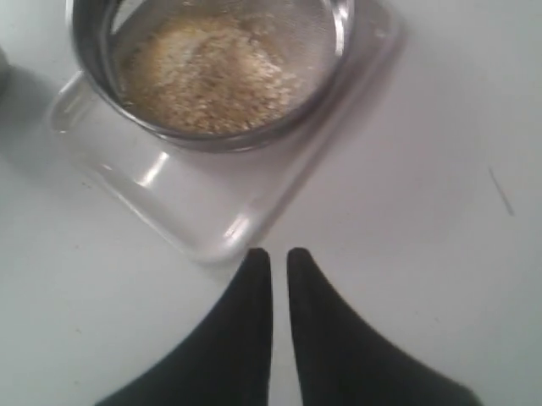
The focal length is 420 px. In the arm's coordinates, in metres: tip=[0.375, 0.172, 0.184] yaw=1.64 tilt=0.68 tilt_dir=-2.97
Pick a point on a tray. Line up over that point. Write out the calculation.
Tray: pixel (209, 203)
Going straight down, the gripper lands at: (283, 311)
Offset right in the picture ≈ -0.055 m
Offset up in the picture ≈ 0.075 m
Picture right, in the arm's axes = (cos(yaw), sin(yaw)) = (cos(1.64), sin(1.64)) = (-0.069, 0.998)
Picture up, in the arm's axes = (-sin(yaw), cos(yaw)) = (-0.998, -0.069)
Move = offset right × picture right + offset up × picture up = -0.055 × (-0.069, 0.998) + 0.075 × (-0.998, -0.069) = (-0.071, -0.060) m
New position = tip + move = (0.375, 0.172) + (-0.071, -0.060) = (0.304, 0.112) m
Distance to move = √((-0.071)² + (-0.060)²) = 0.093 m
Lined up before moving (within 0.02 m)? 0.093 ≥ 0.02, so no
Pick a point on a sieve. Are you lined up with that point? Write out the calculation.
Sieve: pixel (311, 30)
Going straight down, the gripper lands at: (283, 311)
Offset right in the picture ≈ 0.022 m
Offset up in the picture ≈ 0.227 m
Picture right, in the arm's axes = (cos(yaw), sin(yaw)) = (cos(1.64), sin(1.64)) = (-0.069, 0.998)
Picture up, in the arm's axes = (-sin(yaw), cos(yaw)) = (-0.998, -0.069)
Move = offset right × picture right + offset up × picture up = 0.022 × (-0.069, 0.998) + 0.227 × (-0.998, -0.069) = (-0.228, 0.006) m
New position = tip + move = (0.375, 0.172) + (-0.228, 0.006) = (0.147, 0.178) m
Distance to move = √((-0.228)² + 0.006²) = 0.228 m
Lined up (within 0.02 m)? 0.228 ≥ 0.02, so no
